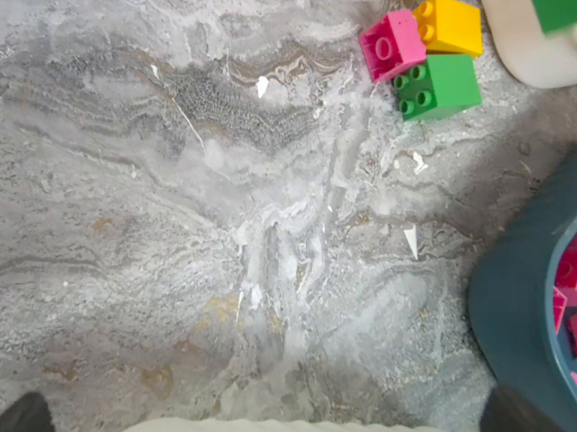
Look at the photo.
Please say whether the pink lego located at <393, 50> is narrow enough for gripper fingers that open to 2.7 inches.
Yes
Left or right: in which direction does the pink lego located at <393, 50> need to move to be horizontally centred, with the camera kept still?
Left
